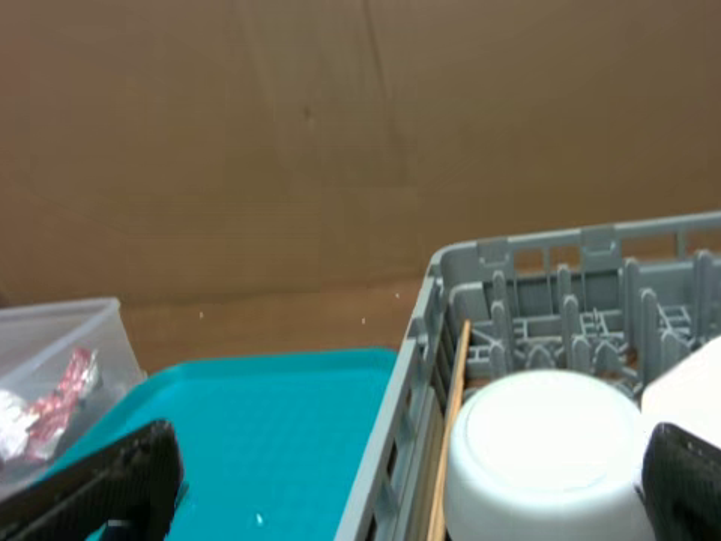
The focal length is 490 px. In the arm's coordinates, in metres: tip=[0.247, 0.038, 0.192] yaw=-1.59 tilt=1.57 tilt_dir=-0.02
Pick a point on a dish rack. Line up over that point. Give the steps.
Dish rack: pixel (606, 316)
Spot straight below the gripper: below the image
Error right in the image ≈ 0.145 m
Error up in the image ≈ 0.318 m
Image right, in the arm's axes = (cos(yaw), sin(yaw)) = (cos(-1.59), sin(-1.59)) = (-0.019, -1.000)
Image up, in the arm's axes = (-sin(yaw), cos(yaw)) = (1.000, -0.019)
Move = error right × image right + error up × image up = 0.145 × (-0.019, -1.000) + 0.318 × (1.000, -0.019) = (0.315, -0.151) m
Target = tip + move = (0.247, 0.038) + (0.315, -0.151) = (0.562, -0.113) m
Distance to move = √(0.315² + (-0.151)²) = 0.349 m
Lined up before the move (within 0.02 m)? 0.349 ≥ 0.02, so no
